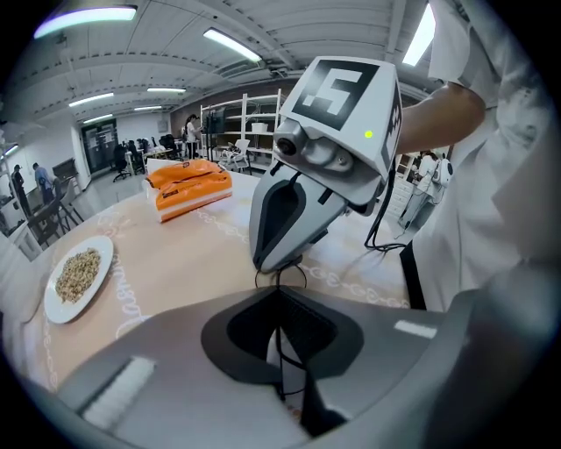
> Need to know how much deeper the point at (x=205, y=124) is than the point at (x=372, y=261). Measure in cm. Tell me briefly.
About 285 centimeters.
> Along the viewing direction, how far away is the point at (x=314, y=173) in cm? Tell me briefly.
Its depth is about 12 centimeters.
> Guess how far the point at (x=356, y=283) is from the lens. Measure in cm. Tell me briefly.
Its depth is about 14 centimeters.
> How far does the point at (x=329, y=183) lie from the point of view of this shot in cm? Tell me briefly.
I'd estimate 11 centimeters.
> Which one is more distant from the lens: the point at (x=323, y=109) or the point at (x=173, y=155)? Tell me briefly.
Farther: the point at (x=173, y=155)
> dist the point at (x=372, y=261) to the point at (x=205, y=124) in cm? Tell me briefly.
Estimated: 455 centimeters.
